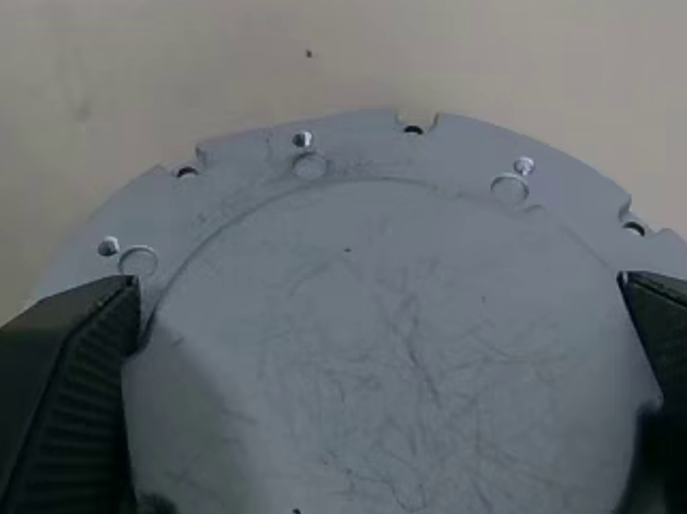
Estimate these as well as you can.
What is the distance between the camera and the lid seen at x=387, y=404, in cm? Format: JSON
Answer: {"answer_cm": 8.7}
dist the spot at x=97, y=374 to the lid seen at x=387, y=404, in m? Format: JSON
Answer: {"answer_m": 0.029}
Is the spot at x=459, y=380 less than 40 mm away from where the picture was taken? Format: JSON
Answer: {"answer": false}
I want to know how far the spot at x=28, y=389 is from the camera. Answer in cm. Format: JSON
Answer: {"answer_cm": 6.8}
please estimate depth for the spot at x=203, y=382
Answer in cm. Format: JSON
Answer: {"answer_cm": 8.8}
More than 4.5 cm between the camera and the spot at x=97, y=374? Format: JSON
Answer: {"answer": true}
